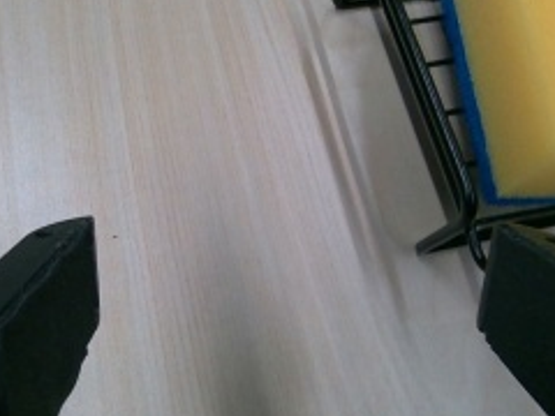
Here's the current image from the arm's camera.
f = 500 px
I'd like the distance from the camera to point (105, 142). 17.8 cm.
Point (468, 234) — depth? 14.9 cm.
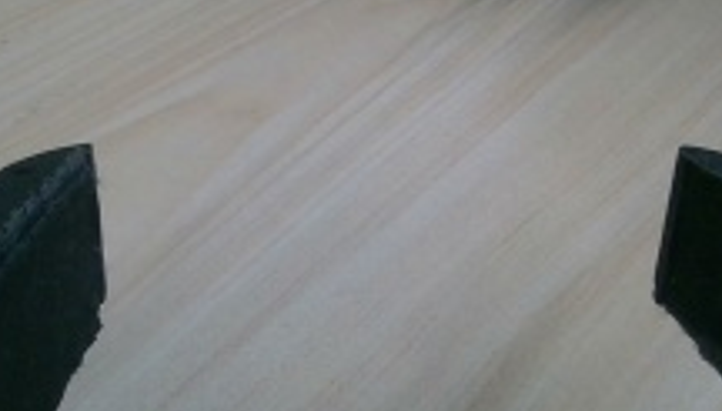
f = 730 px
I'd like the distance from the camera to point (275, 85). 21.7 cm.
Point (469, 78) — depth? 22.3 cm.
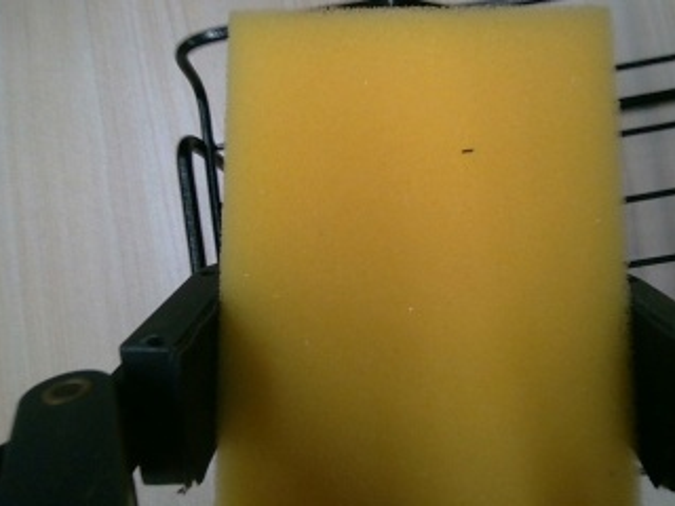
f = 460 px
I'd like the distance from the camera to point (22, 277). 17.9 cm.
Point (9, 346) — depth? 17.8 cm.
